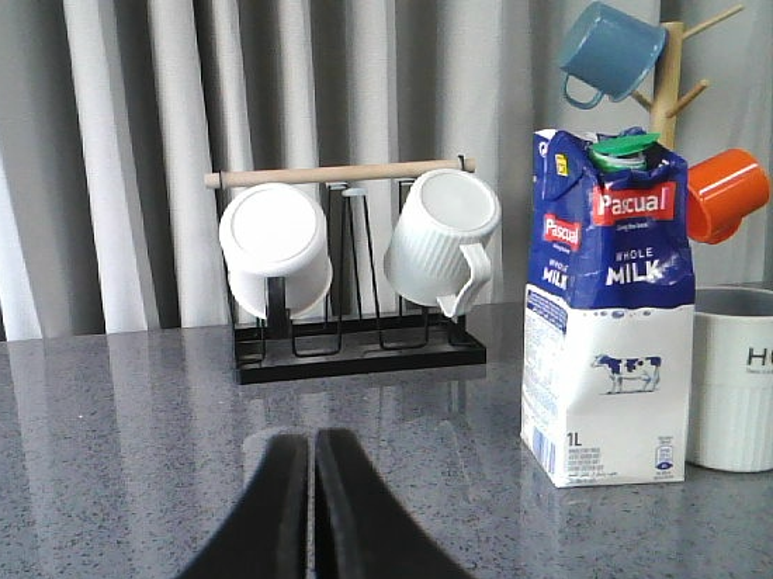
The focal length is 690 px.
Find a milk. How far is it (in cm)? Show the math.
Location: (603, 308)
Endpoints: (603, 484), (616, 136)
Size in pixels = sqrt((616 - 603)^2 + (484 - 136)^2) = 348 px
True size: about 19.7 cm
Depth = focal length * true size / size in pixels = 690 * 19.7 / 348 = 39.1 cm
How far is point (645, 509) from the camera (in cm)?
37.9
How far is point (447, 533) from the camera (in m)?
0.37
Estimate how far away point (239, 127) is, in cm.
73.6
